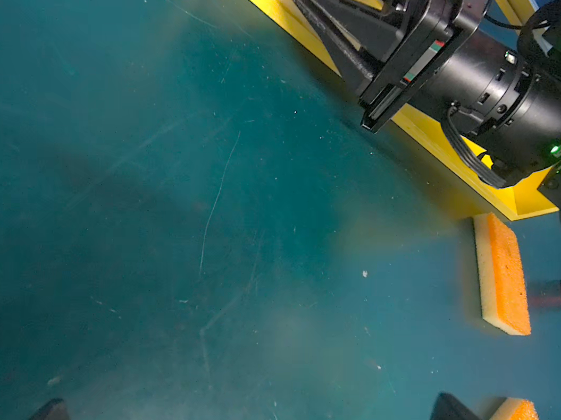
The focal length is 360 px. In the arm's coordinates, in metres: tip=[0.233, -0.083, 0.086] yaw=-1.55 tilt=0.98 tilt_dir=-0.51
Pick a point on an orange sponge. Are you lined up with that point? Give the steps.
Orange sponge: pixel (500, 271)
Spot straight below the gripper: (137, 382)
Gap right in the picture ~ 0.373 m
Gap up in the picture ~ 0.074 m
Picture right, in the arm's axes = (cos(yaw), sin(yaw)) = (cos(-1.55), sin(-1.55)) = (0.021, -1.000)
Picture up, in the arm's axes = (-sin(yaw), cos(yaw)) = (1.000, 0.021)
Move = gap right * picture right + gap up * picture up = 0.373 * (0.021, -1.000) + 0.074 * (1.000, 0.021) = (0.082, -0.371) m
Target = tip + move = (0.233, -0.083) + (0.082, -0.371) = (0.315, -0.454) m
Length of the move = sqrt(0.082**2 + (-0.371)**2) = 0.380 m
Lined up (within 0.02 m)? 0.380 >= 0.02, so no
